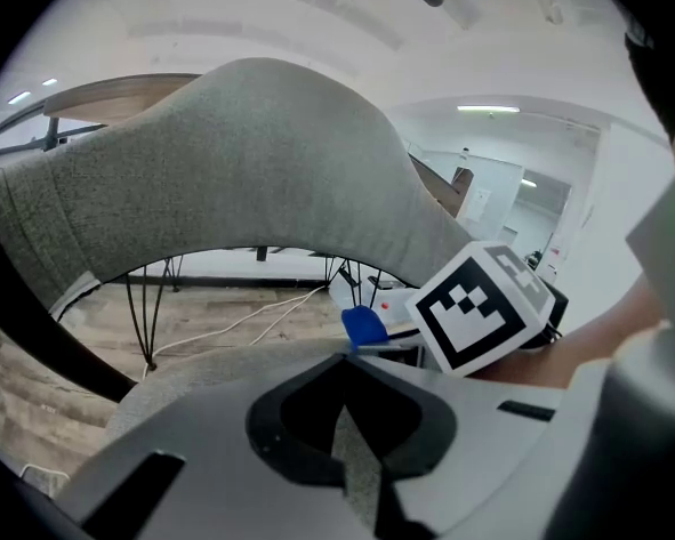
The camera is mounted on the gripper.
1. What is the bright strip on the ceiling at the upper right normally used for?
It is a light, normally used to illuminate the room.
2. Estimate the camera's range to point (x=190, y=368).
About 134 millimetres from the camera.
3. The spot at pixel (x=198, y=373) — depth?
132 millimetres or so.
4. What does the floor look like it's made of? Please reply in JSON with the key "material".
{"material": "wood or wood-look planks"}
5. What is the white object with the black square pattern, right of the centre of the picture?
A cube with fiducial markers
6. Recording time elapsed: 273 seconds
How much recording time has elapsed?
The elapsed recording time is 273 seconds.
